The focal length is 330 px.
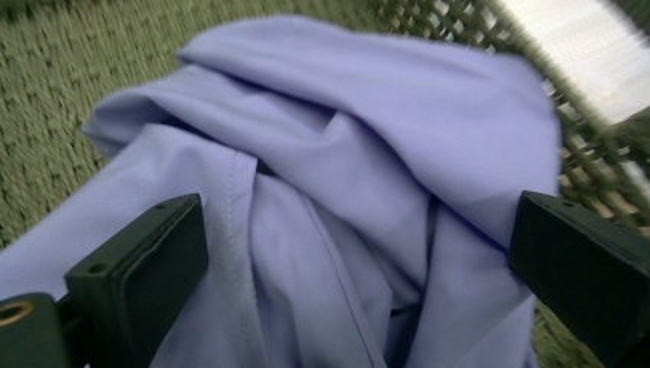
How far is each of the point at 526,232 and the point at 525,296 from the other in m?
0.020

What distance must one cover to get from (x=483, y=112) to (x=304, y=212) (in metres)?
0.059

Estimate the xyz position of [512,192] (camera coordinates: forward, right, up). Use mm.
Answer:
(88, 50, -2)

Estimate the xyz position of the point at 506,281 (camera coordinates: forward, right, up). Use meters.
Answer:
(0.091, 0.050, -0.027)

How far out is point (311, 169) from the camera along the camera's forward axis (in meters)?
0.091

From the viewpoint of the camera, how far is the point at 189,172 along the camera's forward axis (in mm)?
95

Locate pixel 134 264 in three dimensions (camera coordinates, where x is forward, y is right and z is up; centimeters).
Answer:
(6.0, -3.5, -1.5)

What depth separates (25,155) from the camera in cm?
16.0

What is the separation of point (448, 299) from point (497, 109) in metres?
0.056

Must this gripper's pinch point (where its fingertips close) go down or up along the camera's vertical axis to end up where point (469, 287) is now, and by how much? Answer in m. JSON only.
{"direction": "down", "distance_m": 0.020}

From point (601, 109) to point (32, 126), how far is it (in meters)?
0.335

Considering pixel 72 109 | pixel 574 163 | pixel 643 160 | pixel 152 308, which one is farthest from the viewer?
pixel 72 109

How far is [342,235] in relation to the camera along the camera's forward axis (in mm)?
93

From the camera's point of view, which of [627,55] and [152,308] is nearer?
[152,308]

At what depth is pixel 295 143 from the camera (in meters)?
0.091

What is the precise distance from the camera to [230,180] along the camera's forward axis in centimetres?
9.3

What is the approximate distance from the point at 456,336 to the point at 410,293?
0.61 inches

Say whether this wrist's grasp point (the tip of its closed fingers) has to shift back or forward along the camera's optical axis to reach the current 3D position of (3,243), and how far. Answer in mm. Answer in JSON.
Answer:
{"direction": "forward", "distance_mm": 31}

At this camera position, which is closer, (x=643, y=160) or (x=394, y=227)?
(x=394, y=227)

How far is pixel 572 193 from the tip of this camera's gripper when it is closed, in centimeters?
10.2

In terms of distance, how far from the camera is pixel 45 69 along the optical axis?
177 millimetres

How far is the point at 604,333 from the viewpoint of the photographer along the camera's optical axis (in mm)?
64

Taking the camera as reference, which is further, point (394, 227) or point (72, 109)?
point (72, 109)

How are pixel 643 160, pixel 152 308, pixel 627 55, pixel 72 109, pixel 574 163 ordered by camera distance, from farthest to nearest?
pixel 627 55 → pixel 72 109 → pixel 574 163 → pixel 643 160 → pixel 152 308

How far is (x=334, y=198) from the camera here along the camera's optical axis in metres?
0.091

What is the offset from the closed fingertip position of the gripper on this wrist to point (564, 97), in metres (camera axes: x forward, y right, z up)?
(0.015, 0.083, 0.041)
